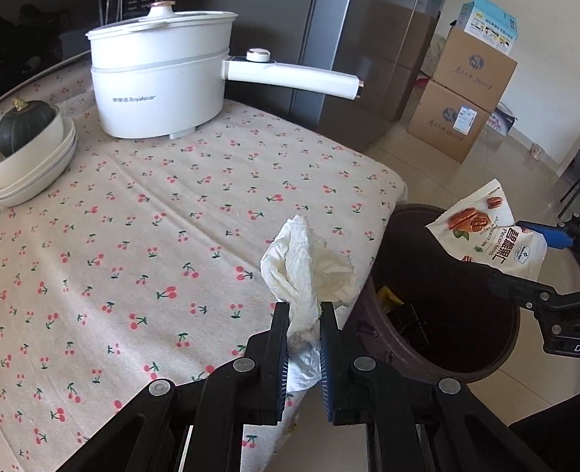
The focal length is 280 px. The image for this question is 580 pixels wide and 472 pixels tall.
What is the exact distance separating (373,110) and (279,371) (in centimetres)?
87.0

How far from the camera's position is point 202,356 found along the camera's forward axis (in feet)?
0.582

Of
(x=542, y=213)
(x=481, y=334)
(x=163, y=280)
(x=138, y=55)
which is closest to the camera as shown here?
(x=163, y=280)

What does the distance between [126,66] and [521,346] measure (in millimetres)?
1077

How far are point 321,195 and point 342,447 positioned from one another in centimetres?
43.8

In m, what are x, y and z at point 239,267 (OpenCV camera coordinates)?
(-0.043, 0.027, 0.232)

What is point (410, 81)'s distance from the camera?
1054 mm

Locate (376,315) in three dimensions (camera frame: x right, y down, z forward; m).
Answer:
(0.086, 0.080, 0.258)

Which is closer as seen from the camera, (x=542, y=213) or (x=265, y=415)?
(x=265, y=415)

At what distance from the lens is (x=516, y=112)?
170.8cm

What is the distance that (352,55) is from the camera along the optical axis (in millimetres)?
465

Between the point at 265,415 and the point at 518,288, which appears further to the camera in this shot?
the point at 518,288

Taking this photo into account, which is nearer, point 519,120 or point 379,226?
point 379,226

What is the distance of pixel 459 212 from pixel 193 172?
11.21 inches

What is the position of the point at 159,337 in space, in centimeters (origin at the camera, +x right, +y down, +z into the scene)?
(-10.0, 7.6, 18.1)

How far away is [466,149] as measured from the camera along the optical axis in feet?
3.593

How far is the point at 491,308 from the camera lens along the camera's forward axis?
337mm

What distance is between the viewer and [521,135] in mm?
1798

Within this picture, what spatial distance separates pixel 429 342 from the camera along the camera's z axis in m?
0.447

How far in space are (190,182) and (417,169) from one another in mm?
947

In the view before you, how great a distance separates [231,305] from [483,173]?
1495 mm

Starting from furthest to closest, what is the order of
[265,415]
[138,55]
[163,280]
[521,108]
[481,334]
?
[521,108], [481,334], [138,55], [163,280], [265,415]

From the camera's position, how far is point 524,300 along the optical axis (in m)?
0.125
